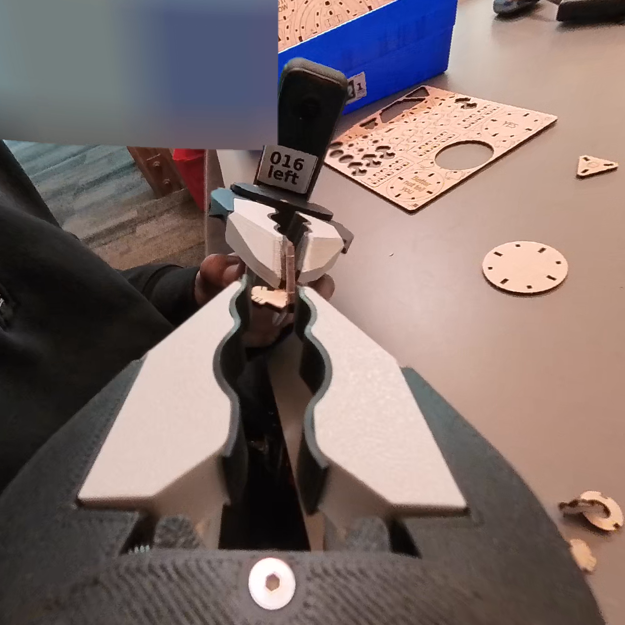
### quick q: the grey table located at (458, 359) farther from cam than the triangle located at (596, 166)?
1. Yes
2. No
2

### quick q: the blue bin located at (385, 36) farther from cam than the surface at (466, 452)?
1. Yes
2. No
1

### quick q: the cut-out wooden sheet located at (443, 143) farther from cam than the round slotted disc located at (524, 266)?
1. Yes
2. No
1

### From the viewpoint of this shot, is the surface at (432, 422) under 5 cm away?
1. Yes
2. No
2

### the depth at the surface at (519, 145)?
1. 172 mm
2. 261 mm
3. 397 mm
3

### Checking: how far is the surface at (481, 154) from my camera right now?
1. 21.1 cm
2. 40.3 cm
2

